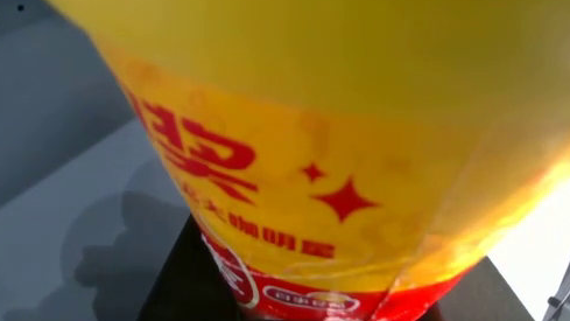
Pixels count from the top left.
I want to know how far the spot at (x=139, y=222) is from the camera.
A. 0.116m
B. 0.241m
B
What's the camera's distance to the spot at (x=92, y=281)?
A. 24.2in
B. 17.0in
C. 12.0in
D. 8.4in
D
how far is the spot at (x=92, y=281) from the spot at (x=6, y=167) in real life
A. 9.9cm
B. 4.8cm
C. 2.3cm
A
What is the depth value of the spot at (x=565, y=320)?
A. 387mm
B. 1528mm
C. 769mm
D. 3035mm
A
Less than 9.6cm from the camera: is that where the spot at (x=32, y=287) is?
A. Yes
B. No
B
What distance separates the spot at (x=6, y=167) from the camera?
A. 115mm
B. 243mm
B
